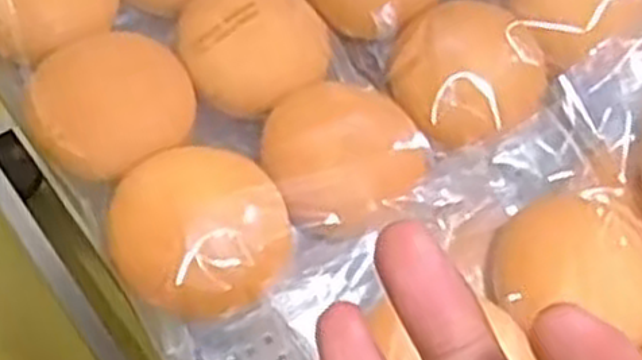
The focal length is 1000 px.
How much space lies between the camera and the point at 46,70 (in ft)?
1.941

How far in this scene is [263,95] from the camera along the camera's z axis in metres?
0.617

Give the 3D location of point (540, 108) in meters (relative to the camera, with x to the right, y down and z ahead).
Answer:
(0.135, -0.045, 0.622)

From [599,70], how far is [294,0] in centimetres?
19.5

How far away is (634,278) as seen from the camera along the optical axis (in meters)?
0.555

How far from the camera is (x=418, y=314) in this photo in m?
0.210

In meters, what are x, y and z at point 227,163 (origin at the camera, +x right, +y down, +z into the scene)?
(-0.054, -0.009, 0.565)

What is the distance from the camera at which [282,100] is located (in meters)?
0.620

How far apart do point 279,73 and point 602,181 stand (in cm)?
20.5

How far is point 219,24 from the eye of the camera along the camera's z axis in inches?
24.07

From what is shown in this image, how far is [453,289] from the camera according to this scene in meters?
0.210

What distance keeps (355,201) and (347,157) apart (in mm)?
26

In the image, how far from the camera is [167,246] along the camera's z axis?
0.533 metres

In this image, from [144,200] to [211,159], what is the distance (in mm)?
46

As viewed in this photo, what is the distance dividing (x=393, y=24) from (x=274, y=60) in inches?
3.17

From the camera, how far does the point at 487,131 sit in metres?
0.607

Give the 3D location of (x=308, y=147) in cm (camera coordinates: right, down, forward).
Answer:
(-0.8, -1.9, 57.0)

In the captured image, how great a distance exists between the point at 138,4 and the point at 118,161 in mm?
132
